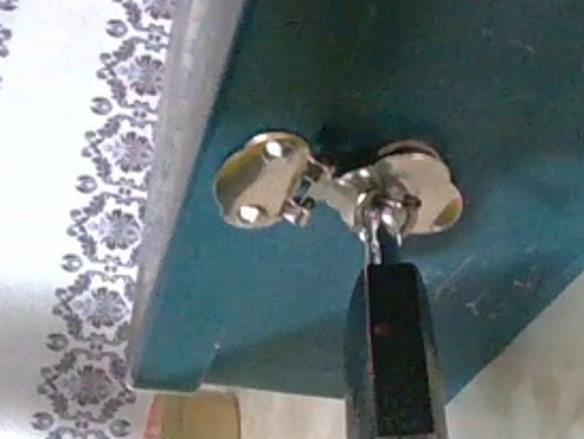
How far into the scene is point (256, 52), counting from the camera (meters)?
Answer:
0.113m from the camera.
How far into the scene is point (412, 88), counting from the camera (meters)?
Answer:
0.118m from the camera.
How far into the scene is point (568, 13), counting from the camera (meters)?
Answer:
0.107m from the camera.
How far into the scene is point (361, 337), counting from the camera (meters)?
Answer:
0.114m from the camera.
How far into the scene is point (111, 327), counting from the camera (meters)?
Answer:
0.662m from the camera.
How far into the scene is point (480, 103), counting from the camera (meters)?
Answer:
0.120m from the camera.
